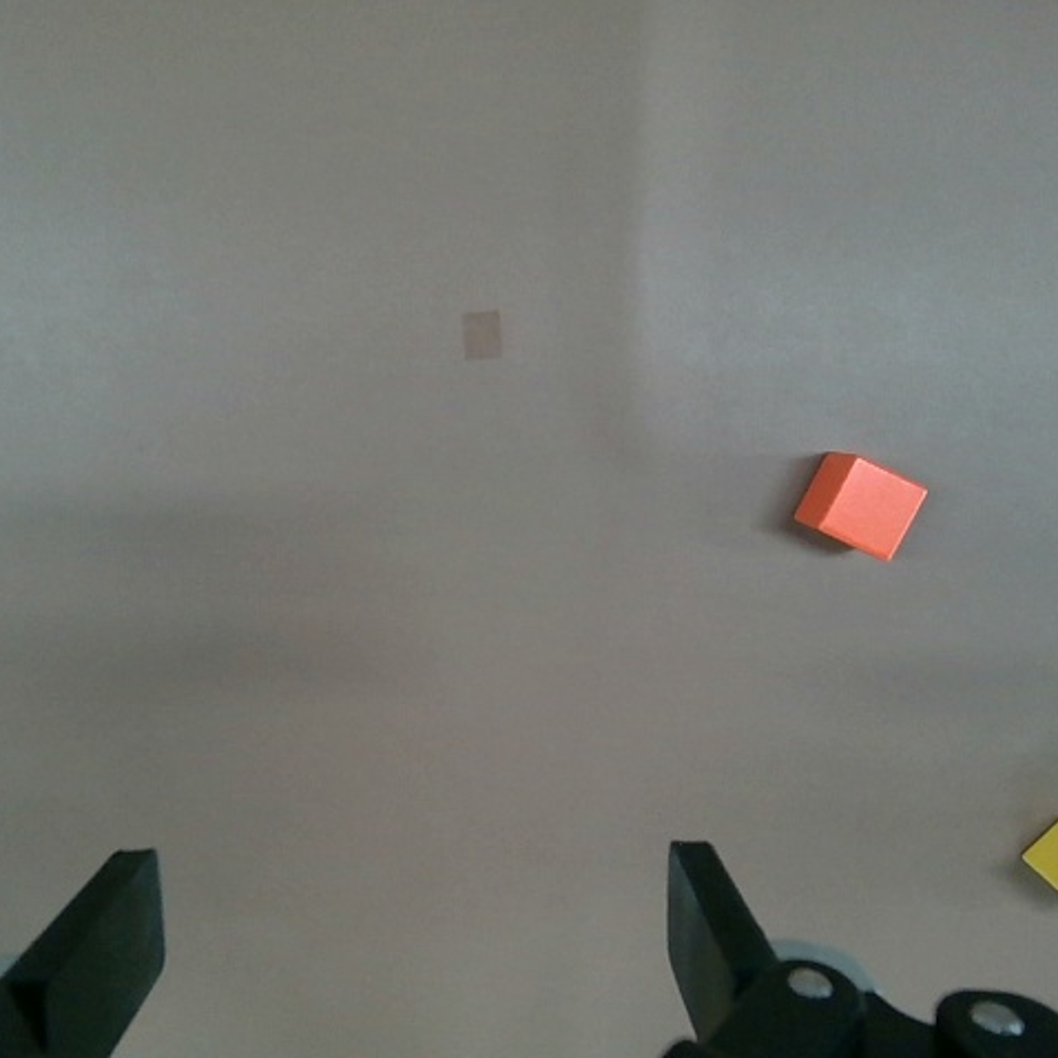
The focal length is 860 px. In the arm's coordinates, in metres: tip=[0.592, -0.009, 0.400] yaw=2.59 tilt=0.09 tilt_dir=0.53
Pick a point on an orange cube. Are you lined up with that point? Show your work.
Orange cube: pixel (857, 503)
Spot straight below the gripper: (483, 529)
Offset right in the picture ~ 0.226 m
Offset up in the picture ~ 0.020 m
Picture right, in the arm's axes = (cos(yaw), sin(yaw)) = (cos(2.59), sin(2.59)) = (-0.852, 0.524)
Picture up, in the arm's axes = (-sin(yaw), cos(yaw)) = (-0.524, -0.852)
Move = offset right * picture right + offset up * picture up = 0.226 * (-0.852, 0.524) + 0.020 * (-0.524, -0.852) = (-0.203, 0.101) m
Target = tip + move = (0.592, -0.009) + (-0.203, 0.101) = (0.389, 0.092) m
Distance to move = sqrt((-0.203)**2 + 0.101**2) = 0.227 m
Lined up (within 0.02 m)? 0.227 >= 0.02, so no
